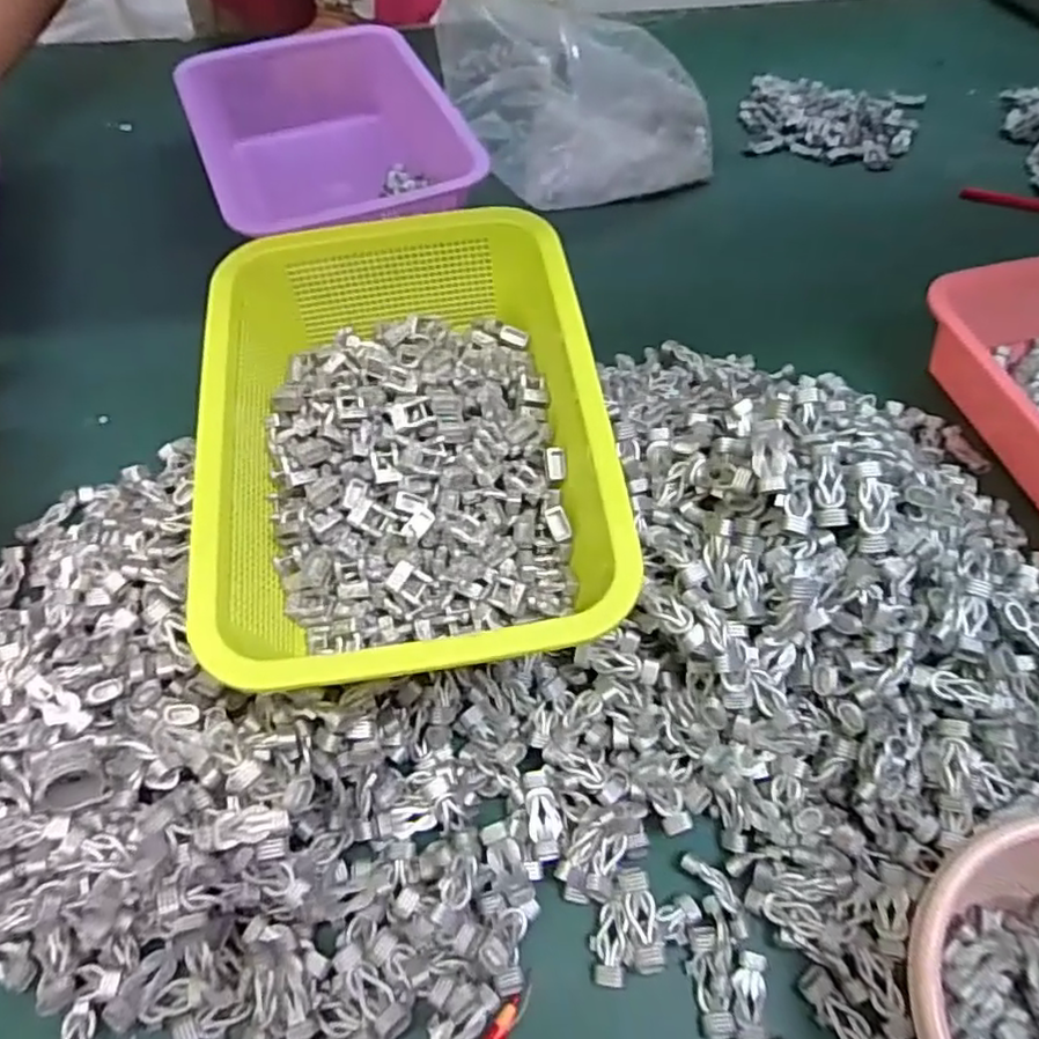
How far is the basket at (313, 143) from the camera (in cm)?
71.0
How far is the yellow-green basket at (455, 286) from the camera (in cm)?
39.0
